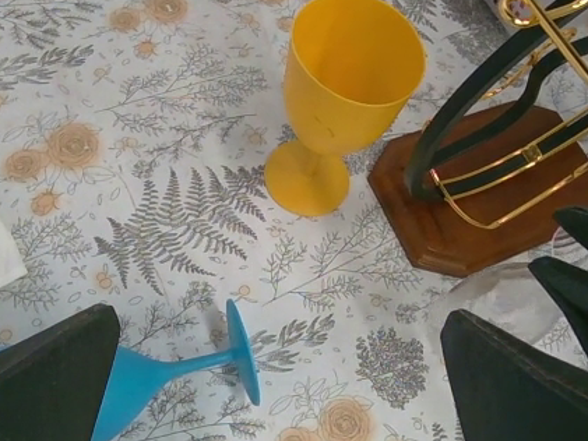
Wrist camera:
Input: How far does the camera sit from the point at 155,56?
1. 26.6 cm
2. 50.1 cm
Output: 2
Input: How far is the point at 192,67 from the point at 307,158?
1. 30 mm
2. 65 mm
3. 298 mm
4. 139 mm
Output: 4
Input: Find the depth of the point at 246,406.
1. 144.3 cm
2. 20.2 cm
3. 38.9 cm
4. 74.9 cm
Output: 3
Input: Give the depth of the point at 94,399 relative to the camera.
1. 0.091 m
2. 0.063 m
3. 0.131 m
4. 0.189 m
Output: 3
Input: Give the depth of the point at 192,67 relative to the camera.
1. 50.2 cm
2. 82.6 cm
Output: 1
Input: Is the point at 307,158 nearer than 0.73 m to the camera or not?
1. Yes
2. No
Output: 1
